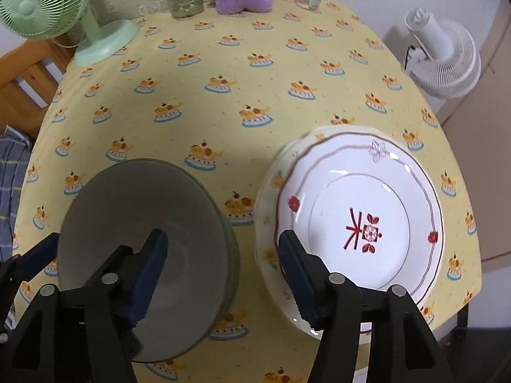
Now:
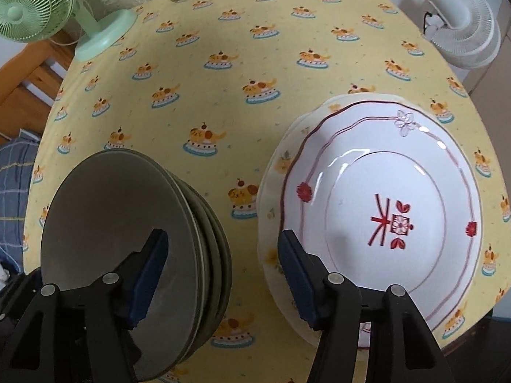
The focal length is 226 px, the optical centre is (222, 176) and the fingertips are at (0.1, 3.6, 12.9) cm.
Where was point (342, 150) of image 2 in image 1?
[324, 172]
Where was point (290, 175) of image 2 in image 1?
[283, 189]
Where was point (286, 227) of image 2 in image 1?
[283, 229]
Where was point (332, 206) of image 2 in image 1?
[315, 216]
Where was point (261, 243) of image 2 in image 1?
[258, 244]
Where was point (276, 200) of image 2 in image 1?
[271, 210]
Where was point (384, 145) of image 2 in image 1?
[359, 168]
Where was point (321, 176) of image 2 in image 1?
[306, 191]
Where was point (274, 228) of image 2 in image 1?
[269, 231]
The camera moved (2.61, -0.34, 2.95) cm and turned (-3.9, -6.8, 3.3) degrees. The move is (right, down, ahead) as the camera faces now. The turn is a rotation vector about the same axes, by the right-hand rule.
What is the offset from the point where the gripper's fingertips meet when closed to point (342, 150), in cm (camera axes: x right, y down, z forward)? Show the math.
Match in image 1: (324, 172)
Lens distortion: too large to triangulate
Depth ≈ 14.6 cm
Right of the camera ≈ 8.7 cm
Down from the camera ≈ -1.9 cm
From the fingertips = (right, down, depth) - fingertips = (8.7, -1.9, 14.6) - (0.1, 3.6, 12.9) = (8.6, -5.5, 1.7) cm
Between the fingers? no
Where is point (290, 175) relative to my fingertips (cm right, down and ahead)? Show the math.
Match in image 1: (283, 189)
Lens distortion: small
Corrected for the turn = (283, 189) rotated by (3.9, 6.8, -3.3) degrees = (313, 169)
Disparity in x = 313 - 290 = 23 px
Pixels from centre = 313 - 222 = 91 px
Depth = (focal length × move right - pixels from centre × move ahead) / disparity = (226 × 2.61 - 91 × 2.95) / 23 = (589.86 - 268.45) / 23 = 321.41 / 23 = 14.0 cm
Right of the camera ≈ 4.4 cm
Down from the camera ≈ -0.1 cm
From the fingertips = (right, down, depth) - fingertips = (4.4, -0.1, 14.0) - (0.1, 3.6, 12.9) = (4.3, -3.7, 1.1) cm
Between the fingers? no
